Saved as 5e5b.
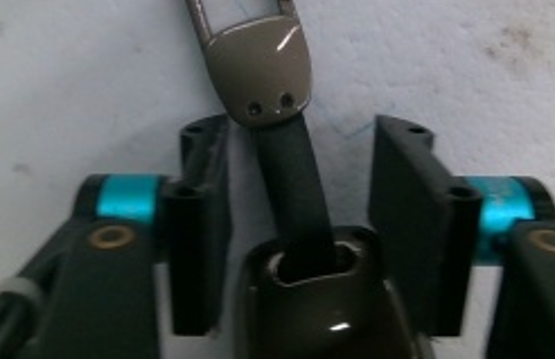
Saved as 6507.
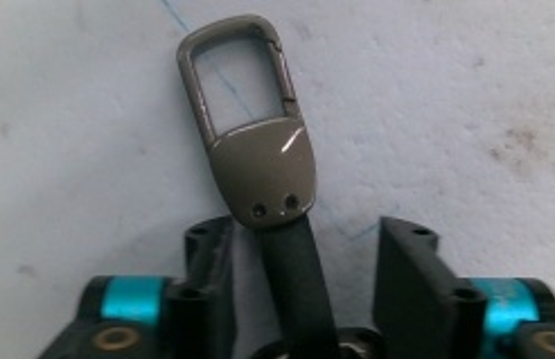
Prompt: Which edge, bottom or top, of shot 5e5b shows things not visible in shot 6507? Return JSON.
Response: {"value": "bottom"}

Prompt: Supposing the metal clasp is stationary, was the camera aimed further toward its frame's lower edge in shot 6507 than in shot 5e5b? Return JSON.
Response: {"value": "no"}

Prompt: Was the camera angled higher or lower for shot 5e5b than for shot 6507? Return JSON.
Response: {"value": "lower"}

